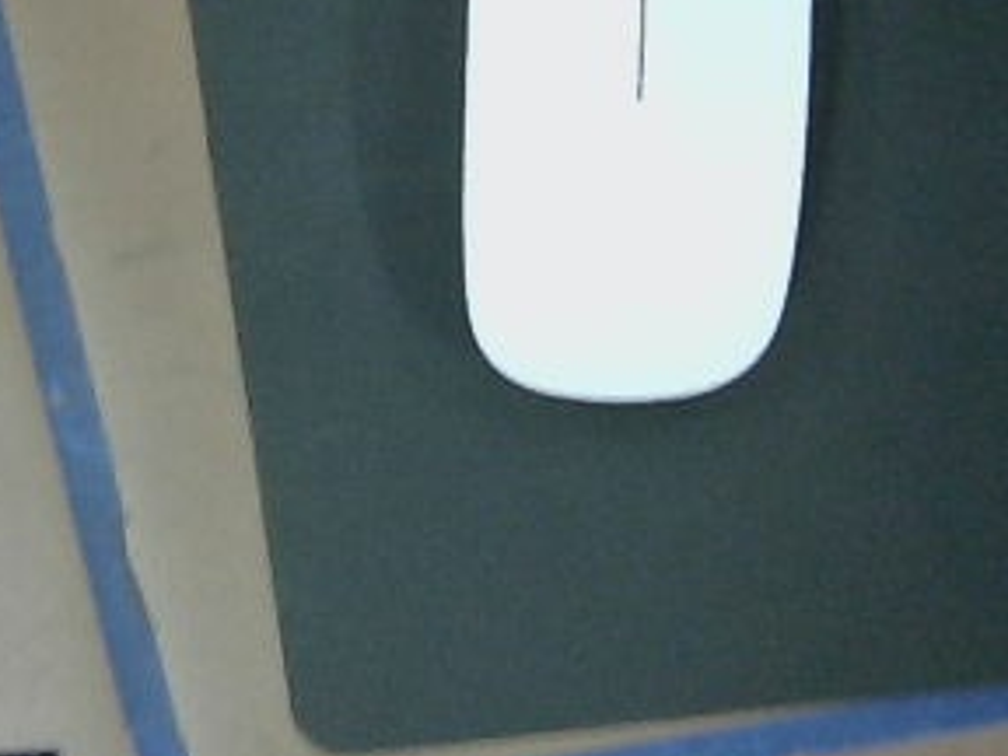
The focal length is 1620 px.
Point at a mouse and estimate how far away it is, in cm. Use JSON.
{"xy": [638, 36], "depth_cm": 31.0}
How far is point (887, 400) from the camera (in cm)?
34.7
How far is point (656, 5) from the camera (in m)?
0.31
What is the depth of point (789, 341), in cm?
34.3
